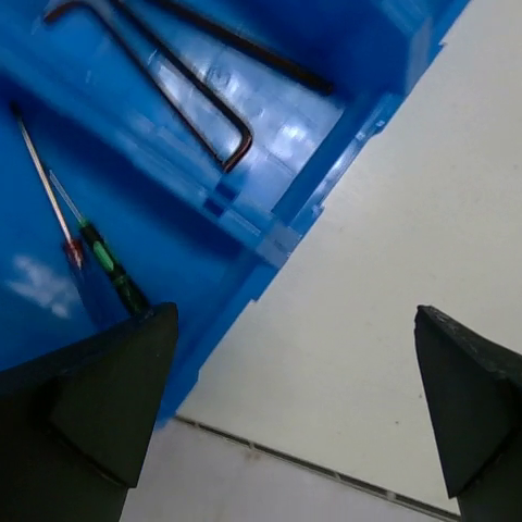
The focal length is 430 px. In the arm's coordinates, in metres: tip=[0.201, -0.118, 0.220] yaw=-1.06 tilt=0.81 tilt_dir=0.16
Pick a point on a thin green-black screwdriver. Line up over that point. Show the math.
Thin green-black screwdriver: pixel (109, 264)
Going straight down, the gripper lands at: (219, 252)
Error right in the picture ~ -0.081 m
Error up in the picture ~ -0.005 m
Picture right, in the arm's axes = (cos(yaw), sin(yaw)) = (cos(-1.06), sin(-1.06)) = (0.489, -0.872)
Picture up, in the arm's axes = (-sin(yaw), cos(yaw)) = (0.872, 0.489)
Move = error right * picture right + error up * picture up = -0.081 * (0.489, -0.872) + (-0.005) * (0.872, 0.489) = (-0.044, 0.068) m
New position = tip + move = (0.201, -0.118) + (-0.044, 0.068) = (0.157, -0.050) m
Length of the move = sqrt((-0.044)**2 + 0.068**2) = 0.081 m
Lined up already (within 0.02 m)? 0.081 >= 0.02, so no
